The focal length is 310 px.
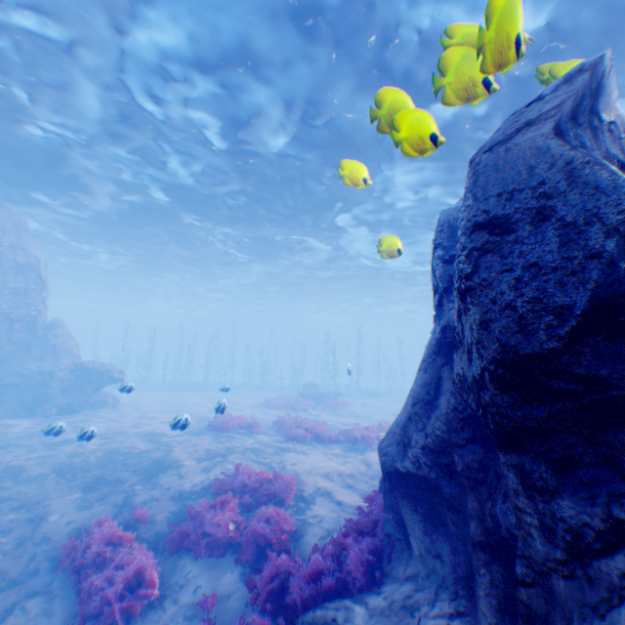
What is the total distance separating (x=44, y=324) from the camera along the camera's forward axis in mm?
21062

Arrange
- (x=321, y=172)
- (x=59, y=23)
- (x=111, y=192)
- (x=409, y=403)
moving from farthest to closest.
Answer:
(x=111, y=192)
(x=321, y=172)
(x=59, y=23)
(x=409, y=403)

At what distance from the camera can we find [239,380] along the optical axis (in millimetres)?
57500

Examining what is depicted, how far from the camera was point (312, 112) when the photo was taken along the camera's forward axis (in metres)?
11.8

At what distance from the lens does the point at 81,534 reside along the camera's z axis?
294 inches

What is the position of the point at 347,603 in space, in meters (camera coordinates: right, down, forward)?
(0.50, 4.19, 4.50)

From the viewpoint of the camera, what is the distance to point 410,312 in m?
52.8

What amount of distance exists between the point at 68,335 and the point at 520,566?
27.2m

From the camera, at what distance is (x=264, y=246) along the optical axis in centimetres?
2548

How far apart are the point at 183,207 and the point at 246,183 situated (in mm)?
5431

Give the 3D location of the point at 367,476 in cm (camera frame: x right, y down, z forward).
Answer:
(172, 511, 976)

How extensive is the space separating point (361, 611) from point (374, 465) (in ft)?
22.5

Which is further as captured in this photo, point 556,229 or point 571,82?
point 571,82

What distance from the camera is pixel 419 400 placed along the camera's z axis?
529 cm

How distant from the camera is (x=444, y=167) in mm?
14656

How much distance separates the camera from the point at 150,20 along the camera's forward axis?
877 centimetres

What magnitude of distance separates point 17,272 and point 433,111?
964 inches

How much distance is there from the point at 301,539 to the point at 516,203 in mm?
7312

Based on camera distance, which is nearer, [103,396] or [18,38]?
[18,38]

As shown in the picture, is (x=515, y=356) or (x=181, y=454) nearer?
(x=515, y=356)

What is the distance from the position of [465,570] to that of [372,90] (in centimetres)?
1277

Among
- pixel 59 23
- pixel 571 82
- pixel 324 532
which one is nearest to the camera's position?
pixel 571 82

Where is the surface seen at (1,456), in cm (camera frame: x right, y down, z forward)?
(-1054, 488, 1059)
